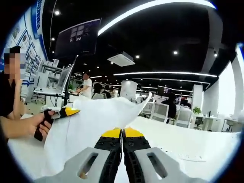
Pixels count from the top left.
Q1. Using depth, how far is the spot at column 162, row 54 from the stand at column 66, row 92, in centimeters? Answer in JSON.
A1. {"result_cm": 344.8}

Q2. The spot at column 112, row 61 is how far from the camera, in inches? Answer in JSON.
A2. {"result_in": 140.0}

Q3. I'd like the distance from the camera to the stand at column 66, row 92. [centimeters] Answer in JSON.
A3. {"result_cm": 62.8}

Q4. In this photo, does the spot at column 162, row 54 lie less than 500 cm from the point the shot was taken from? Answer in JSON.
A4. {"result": true}

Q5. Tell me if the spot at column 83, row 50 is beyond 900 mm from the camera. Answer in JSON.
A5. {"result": false}

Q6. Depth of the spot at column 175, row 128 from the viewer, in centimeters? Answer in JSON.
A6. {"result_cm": 59.1}

